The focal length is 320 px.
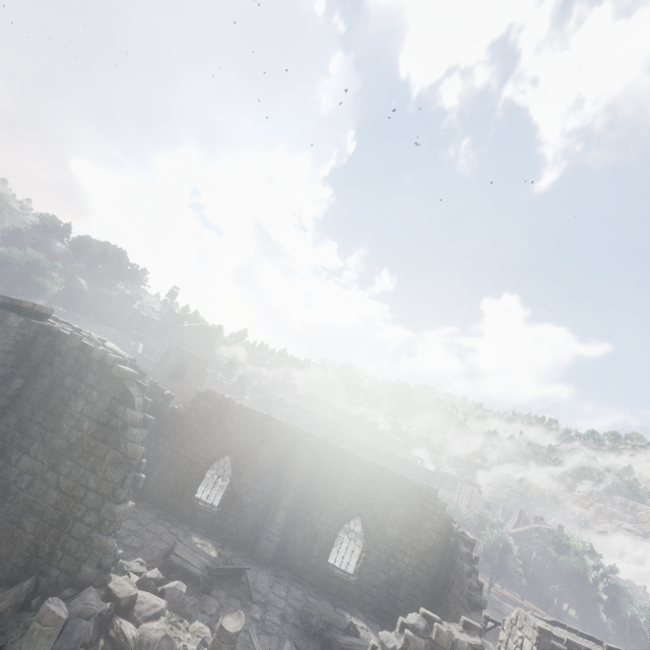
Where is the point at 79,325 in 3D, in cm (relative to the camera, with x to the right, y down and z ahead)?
(-5099, 11, 6756)

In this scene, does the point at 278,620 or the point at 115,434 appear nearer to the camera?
the point at 115,434

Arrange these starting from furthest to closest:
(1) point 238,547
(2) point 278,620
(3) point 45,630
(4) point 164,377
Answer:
(4) point 164,377 > (1) point 238,547 > (2) point 278,620 > (3) point 45,630

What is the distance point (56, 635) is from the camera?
259 inches

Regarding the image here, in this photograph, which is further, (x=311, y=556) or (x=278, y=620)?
(x=311, y=556)

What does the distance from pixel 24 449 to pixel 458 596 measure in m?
18.9

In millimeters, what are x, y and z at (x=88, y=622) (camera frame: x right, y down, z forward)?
(-5971, 7512, 8219)

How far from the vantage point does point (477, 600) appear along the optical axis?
14.5 m

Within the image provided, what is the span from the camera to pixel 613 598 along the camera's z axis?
1794 inches

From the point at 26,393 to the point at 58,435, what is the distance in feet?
6.20

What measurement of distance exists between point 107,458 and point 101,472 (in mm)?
415

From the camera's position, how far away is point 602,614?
4212cm

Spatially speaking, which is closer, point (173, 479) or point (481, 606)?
point (481, 606)

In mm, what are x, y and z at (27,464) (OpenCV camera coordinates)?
(-9062, 4260, 9914)

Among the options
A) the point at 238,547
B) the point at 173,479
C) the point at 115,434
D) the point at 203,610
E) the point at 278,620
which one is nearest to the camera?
the point at 115,434

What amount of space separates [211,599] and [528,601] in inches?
2628

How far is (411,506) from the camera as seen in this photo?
60.4 feet

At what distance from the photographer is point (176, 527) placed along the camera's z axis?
16938mm

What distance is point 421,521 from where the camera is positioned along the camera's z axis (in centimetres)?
1823

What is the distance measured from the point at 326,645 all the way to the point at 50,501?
11566mm

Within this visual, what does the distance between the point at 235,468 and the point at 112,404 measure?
1020 centimetres

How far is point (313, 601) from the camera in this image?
51.3 ft

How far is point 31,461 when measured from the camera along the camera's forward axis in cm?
994
